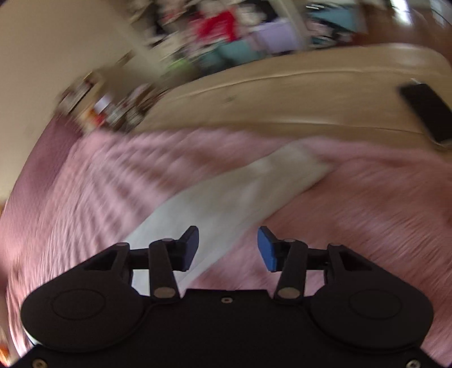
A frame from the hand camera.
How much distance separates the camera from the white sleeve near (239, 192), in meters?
Depth: 0.220 meters.
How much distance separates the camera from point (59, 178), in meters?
Depth: 1.217 meters.
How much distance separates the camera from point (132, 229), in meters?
Depth: 0.309 meters.
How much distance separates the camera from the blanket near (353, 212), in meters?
Depth: 0.146 meters.
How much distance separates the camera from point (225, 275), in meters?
Depth: 0.163 meters.
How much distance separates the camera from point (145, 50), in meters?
Depth: 1.911 meters.
